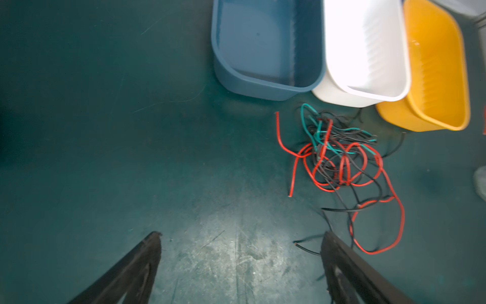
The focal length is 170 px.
- Tapping the white plastic tub at <367, 77> on its right edge sends it which way, away from the centre or toward the centre of the image?
= toward the centre
- Assuming x increases rightward, does the white plastic tub at <367, 77> have a smaller x-coordinate than the image's centre pixel?
= no
